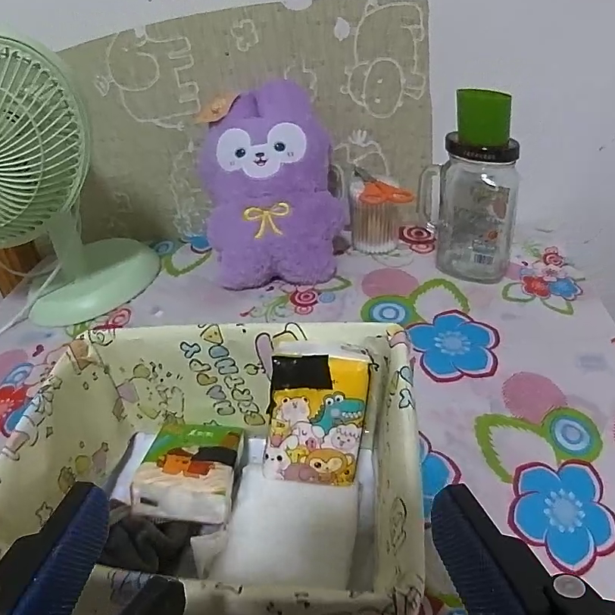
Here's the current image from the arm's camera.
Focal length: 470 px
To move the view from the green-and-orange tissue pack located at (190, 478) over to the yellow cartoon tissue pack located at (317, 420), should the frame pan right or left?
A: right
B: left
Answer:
A: right
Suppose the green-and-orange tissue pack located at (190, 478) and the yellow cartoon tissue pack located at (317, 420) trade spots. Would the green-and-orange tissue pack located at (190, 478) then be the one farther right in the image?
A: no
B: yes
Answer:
B: yes
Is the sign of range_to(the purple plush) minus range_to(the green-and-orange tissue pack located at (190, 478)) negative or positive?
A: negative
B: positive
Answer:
B: positive
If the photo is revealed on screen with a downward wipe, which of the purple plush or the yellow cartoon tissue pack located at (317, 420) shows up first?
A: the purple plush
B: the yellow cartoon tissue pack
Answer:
A: the purple plush
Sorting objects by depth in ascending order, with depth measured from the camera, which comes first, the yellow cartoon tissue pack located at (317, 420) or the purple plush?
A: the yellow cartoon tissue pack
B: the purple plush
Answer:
A: the yellow cartoon tissue pack
